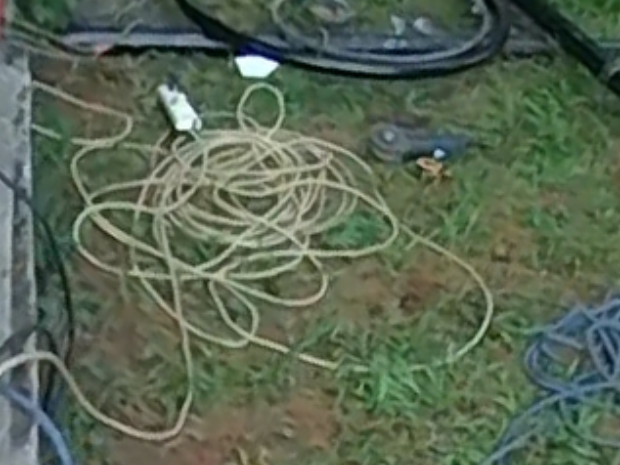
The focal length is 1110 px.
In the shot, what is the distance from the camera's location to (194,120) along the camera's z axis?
2.860m

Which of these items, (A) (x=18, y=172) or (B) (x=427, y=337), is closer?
(A) (x=18, y=172)

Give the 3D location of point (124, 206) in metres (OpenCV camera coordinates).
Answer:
(-0.412, -0.059, 2.499)

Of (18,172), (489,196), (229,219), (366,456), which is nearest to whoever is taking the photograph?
(18,172)

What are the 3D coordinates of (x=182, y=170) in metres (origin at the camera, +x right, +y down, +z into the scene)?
(-0.303, -0.147, 2.678)

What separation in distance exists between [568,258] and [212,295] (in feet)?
2.929

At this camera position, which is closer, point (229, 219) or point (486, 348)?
point (486, 348)

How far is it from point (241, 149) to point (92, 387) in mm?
967

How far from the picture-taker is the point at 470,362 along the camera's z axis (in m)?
2.278

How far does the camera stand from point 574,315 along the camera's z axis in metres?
2.395

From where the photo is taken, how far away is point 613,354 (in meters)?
2.378

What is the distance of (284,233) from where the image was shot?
8.413 feet

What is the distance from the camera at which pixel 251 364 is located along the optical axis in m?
2.185

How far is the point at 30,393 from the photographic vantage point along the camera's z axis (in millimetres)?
1367

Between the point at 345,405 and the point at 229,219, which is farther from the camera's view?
the point at 229,219

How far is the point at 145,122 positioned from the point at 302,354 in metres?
0.905

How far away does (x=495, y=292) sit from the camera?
249.5 centimetres

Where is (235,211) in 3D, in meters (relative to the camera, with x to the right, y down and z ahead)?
(-0.172, -0.048, 2.600)

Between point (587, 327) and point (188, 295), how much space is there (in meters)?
0.854

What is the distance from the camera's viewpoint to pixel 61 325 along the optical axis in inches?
82.24

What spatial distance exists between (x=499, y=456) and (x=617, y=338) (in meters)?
0.535

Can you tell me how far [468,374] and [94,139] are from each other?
1.077 metres

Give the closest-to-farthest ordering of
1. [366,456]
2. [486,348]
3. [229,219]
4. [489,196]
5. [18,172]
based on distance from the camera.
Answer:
[18,172], [366,456], [486,348], [229,219], [489,196]
